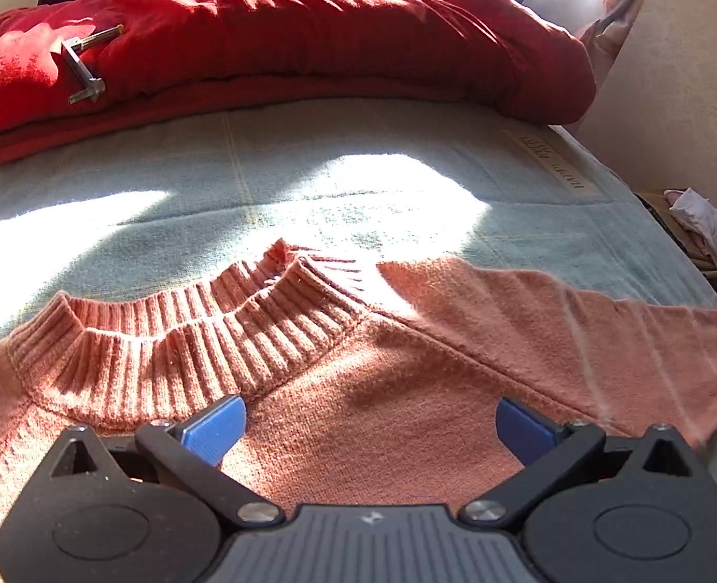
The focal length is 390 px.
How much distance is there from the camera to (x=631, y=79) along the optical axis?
1.144m

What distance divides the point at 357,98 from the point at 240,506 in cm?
44.7

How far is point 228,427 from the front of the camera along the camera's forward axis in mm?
119

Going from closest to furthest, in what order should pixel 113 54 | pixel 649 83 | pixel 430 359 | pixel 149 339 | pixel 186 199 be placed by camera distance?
1. pixel 149 339
2. pixel 430 359
3. pixel 186 199
4. pixel 113 54
5. pixel 649 83

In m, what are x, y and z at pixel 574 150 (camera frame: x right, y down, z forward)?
(0.355, -0.239, 0.540)

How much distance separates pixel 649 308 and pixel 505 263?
0.531 feet

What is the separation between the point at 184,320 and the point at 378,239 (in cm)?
13.4

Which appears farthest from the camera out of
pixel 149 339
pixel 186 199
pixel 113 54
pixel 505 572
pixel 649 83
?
pixel 649 83

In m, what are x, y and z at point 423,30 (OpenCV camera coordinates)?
(0.075, -0.316, 0.385)

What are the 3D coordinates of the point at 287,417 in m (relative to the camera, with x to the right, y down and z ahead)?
(-0.030, 0.053, 0.156)

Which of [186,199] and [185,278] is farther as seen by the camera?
[186,199]

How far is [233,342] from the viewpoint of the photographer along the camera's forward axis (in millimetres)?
172

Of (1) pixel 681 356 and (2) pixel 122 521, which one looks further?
(1) pixel 681 356

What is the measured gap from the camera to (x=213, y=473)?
0.071 m

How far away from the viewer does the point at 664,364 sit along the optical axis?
0.768 ft

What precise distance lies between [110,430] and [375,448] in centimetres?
11.8

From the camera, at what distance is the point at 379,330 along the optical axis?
19.2 centimetres

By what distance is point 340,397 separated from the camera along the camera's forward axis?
0.549ft

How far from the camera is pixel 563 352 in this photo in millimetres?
208

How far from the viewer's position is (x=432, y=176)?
12.77 inches

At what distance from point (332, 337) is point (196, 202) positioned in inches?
5.67

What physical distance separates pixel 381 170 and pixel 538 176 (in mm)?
219

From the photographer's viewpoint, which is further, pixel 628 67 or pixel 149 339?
pixel 628 67
